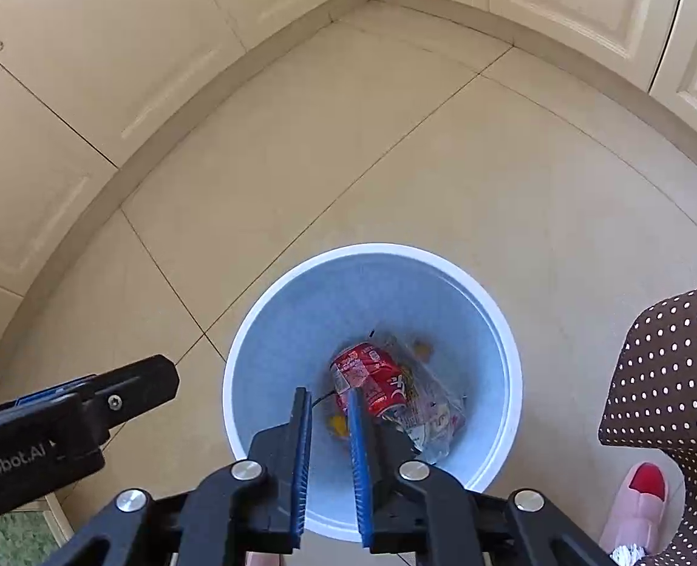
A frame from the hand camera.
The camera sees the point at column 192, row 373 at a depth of 24 inches.
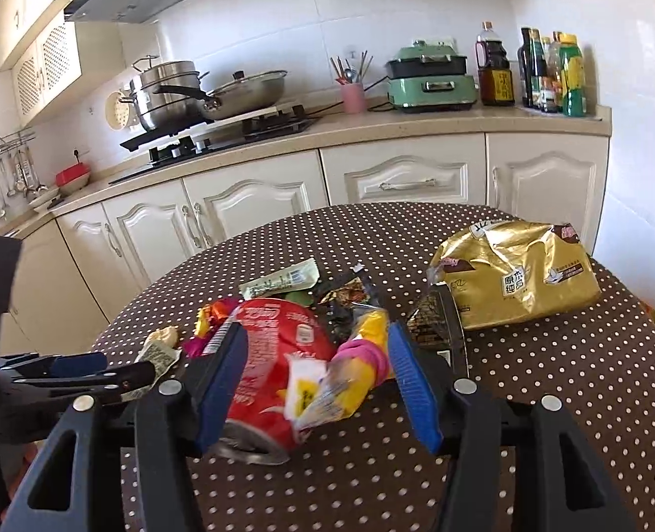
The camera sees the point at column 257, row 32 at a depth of 39 inches.
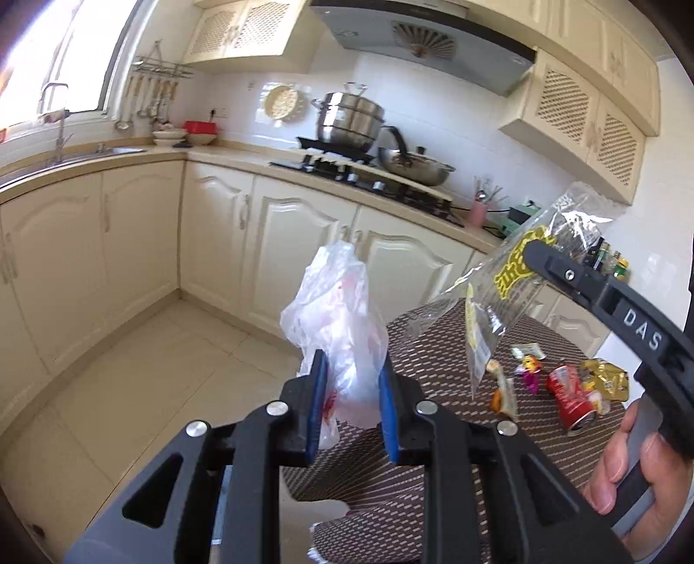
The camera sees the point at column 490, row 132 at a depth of 42 inches.
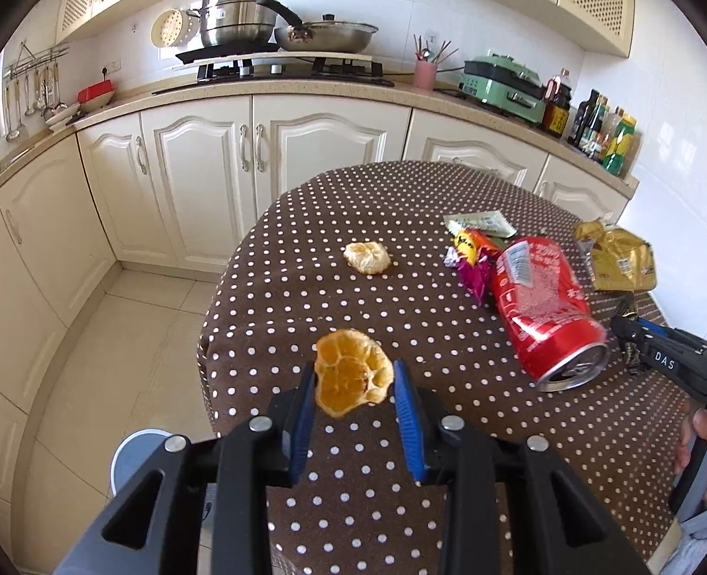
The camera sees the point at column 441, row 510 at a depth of 4 inches.
